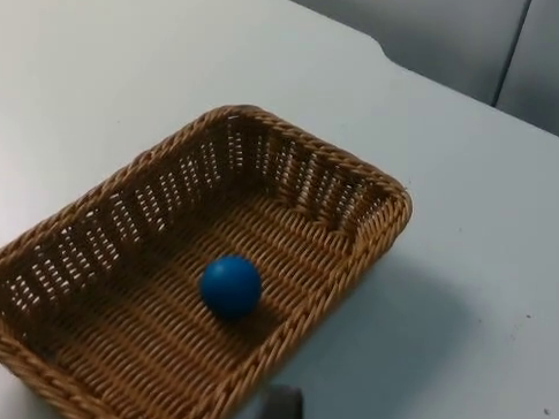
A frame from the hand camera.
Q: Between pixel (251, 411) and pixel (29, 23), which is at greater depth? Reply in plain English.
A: When pixel (251, 411) and pixel (29, 23) are compared by camera distance, the farther is pixel (29, 23).
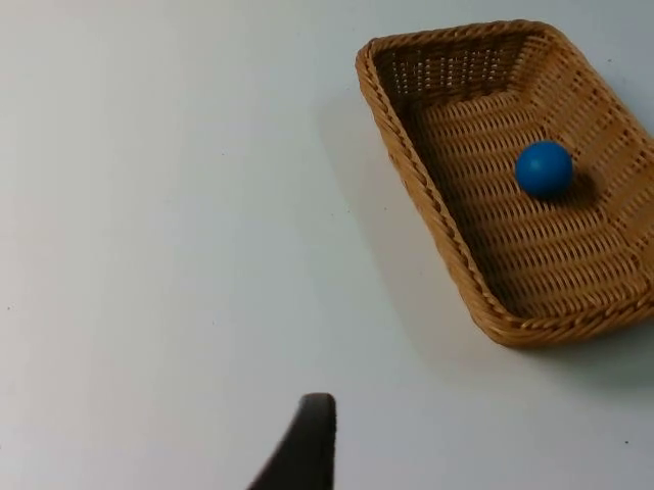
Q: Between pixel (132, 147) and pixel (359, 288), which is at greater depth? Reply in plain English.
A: When pixel (132, 147) and pixel (359, 288) are compared by camera distance, the farther is pixel (132, 147).
